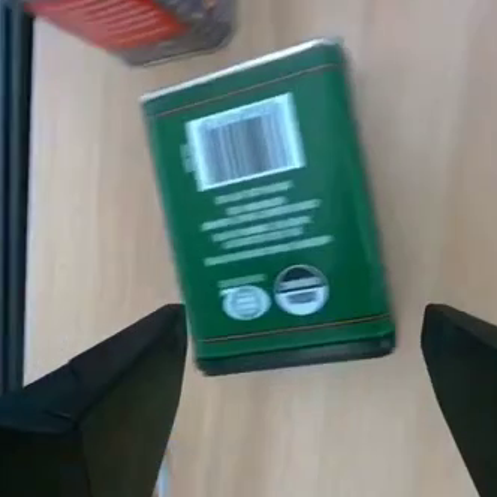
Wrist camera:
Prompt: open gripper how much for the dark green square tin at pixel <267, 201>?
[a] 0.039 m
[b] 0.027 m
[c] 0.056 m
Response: c

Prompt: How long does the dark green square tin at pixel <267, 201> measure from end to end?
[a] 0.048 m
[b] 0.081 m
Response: b

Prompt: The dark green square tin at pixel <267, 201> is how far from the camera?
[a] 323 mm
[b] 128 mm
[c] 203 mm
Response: b

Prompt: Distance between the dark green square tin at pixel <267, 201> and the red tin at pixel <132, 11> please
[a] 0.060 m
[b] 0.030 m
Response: a

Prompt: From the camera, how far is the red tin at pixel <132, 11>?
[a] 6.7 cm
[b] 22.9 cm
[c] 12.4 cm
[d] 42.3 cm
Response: c

